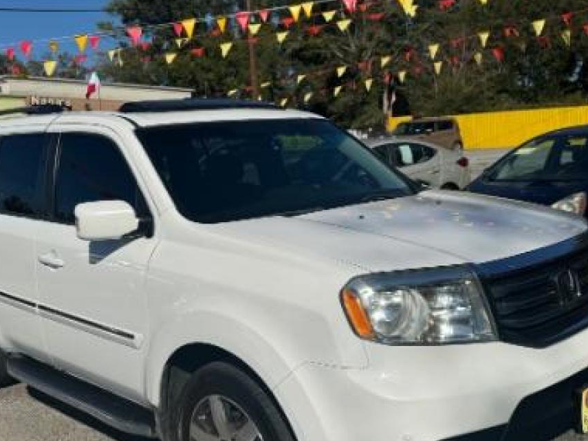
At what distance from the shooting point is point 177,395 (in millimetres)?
3319

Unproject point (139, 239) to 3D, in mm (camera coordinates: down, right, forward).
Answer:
(84, -697, 3477)

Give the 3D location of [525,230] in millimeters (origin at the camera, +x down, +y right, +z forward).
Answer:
(42, 968, 3314)

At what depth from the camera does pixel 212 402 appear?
3.11 m

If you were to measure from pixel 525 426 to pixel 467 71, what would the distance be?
49.1 meters

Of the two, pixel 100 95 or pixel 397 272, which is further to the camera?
pixel 100 95

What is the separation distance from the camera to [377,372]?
8.60 feet

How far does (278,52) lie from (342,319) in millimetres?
52254

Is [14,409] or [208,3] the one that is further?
[208,3]

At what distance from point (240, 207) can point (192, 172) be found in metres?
0.32

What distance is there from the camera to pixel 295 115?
4.54 meters

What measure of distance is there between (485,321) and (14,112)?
360cm

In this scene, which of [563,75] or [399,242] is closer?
[399,242]

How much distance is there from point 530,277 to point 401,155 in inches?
427

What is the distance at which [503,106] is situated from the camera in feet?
155

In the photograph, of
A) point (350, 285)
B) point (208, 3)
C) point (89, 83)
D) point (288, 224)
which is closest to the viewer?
point (350, 285)

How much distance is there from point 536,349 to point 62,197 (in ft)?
8.18

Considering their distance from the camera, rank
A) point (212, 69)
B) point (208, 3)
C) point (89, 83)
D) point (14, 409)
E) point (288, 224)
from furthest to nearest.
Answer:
1. point (208, 3)
2. point (212, 69)
3. point (89, 83)
4. point (14, 409)
5. point (288, 224)

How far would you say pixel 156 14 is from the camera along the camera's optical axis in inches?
2874

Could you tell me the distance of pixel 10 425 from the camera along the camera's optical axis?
4.56m

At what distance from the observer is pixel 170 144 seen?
3782mm

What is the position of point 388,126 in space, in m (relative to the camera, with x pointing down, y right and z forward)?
(-5.74, 5.74, 48.26)

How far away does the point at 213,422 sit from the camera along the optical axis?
3139mm
